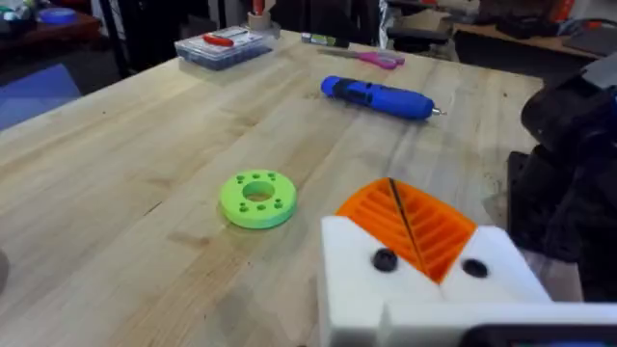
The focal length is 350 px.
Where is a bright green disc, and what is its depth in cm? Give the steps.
Position in the image: (257, 192)
Edge pixels: (220, 199), (295, 199)
Span in the image = 295 - 220 = 75 px
Real span ~ 8.7 cm
Distance from the camera = focal length * real span / span in the image = 350 * 8.7 / 75 = 40.6 cm
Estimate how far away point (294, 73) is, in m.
0.77
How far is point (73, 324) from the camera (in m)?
0.30
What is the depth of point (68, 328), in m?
0.29
